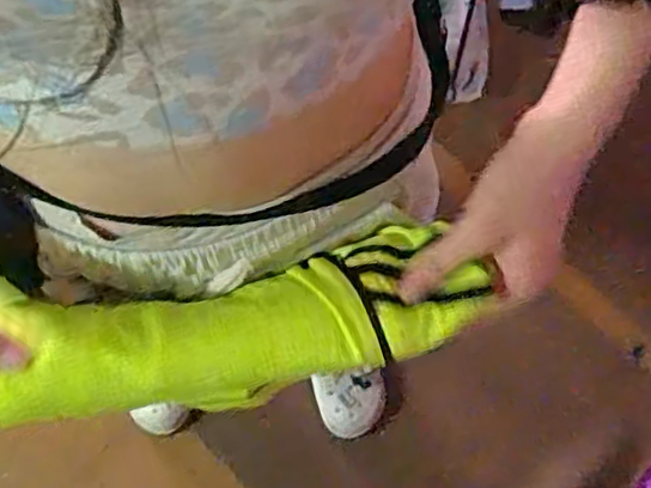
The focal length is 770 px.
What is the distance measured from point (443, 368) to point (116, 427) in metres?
0.627

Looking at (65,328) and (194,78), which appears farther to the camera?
(65,328)

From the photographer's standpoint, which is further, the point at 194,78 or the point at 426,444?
the point at 426,444

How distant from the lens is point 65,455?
1436 millimetres

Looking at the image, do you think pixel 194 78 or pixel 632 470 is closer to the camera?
pixel 194 78

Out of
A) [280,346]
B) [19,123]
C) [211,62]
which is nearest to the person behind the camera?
[211,62]

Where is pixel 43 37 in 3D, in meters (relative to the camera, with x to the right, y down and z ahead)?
(-0.088, -0.065, 0.243)

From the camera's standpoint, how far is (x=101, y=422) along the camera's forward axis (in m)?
1.449

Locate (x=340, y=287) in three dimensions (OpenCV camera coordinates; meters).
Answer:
(0.008, 0.023, 0.408)

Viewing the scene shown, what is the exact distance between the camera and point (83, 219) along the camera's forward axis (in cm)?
40.8

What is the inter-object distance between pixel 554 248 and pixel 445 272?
59 mm

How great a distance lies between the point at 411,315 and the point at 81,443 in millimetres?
1207

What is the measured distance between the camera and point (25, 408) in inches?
15.09

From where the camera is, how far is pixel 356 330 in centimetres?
39.4

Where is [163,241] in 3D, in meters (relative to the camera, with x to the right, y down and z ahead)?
(-0.086, -0.002, 0.412)

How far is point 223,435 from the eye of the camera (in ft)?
4.701

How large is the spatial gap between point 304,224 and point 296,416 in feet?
3.533

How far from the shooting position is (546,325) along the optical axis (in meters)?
1.490

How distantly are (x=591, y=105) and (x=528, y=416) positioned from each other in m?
1.138

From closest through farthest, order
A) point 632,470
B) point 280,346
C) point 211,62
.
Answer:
point 211,62, point 280,346, point 632,470

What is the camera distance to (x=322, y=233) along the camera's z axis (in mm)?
448

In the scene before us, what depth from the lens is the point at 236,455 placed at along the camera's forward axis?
142.1cm

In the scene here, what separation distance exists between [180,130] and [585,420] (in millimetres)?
1253
